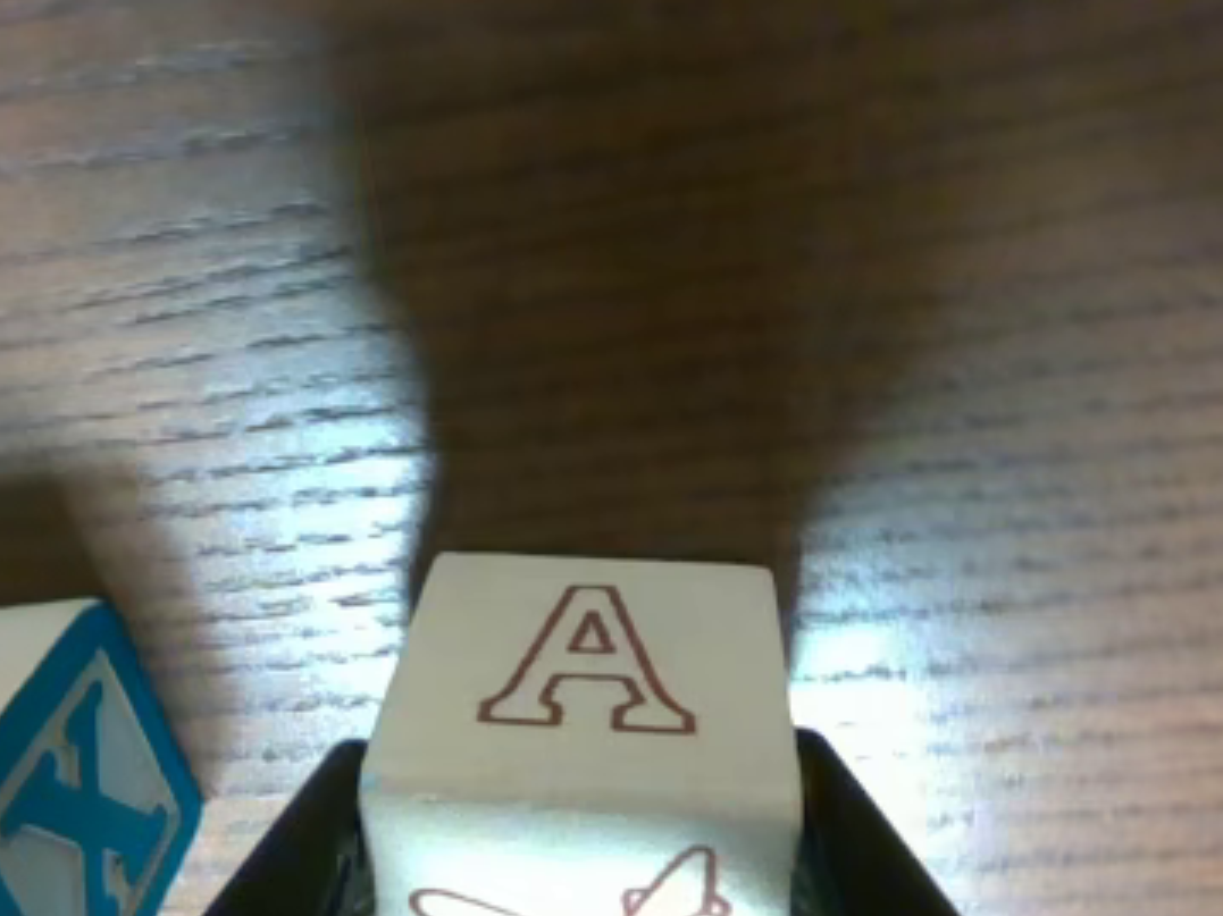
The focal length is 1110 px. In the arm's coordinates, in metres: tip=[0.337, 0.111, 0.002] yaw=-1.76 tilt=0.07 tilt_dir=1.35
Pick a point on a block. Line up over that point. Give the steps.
Block: pixel (580, 675)
Where the gripper would land: (560, 833)
Error right in the image ≈ 0.002 m
Error up in the image ≈ 0.019 m
Image right, in the arm's axes = (cos(yaw), sin(yaw)) = (cos(-1.76), sin(-1.76)) = (-0.188, -0.982)
Image up, in the arm's axes = (-sin(yaw), cos(yaw)) = (0.982, -0.188)
Move = error right * image right + error up * image up = 0.002 * (-0.188, -0.982) + 0.019 * (0.982, -0.188) = (0.018, -0.006) m
New position = tip + move = (0.337, 0.111) + (0.018, -0.006) = (0.355, 0.105) m
Distance to move = sqrt(0.018^2 + (-0.006)^2) = 0.019 m
Lined up already (within 0.02 m)? 0.019 < 0.02, so yes
